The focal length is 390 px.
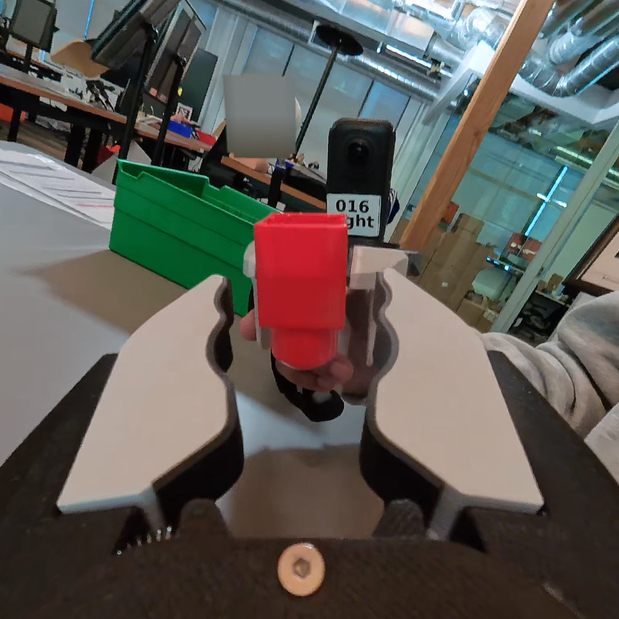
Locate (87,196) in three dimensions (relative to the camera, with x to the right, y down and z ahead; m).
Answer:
(-0.351, -0.178, 0.611)

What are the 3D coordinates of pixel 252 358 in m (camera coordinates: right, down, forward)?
(-0.054, 0.045, 0.364)

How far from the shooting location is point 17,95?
2.016 m

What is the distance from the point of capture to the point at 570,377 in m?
0.353

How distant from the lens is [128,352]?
91 millimetres

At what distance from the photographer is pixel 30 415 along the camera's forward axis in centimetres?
20.7

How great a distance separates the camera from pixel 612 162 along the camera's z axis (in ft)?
11.125

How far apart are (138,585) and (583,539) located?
61 mm

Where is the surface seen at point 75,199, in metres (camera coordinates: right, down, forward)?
(-0.345, -0.161, 0.571)

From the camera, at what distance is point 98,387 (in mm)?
82

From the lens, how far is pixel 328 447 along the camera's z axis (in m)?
0.291

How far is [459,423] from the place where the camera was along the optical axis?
0.244ft

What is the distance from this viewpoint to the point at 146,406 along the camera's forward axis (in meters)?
0.078
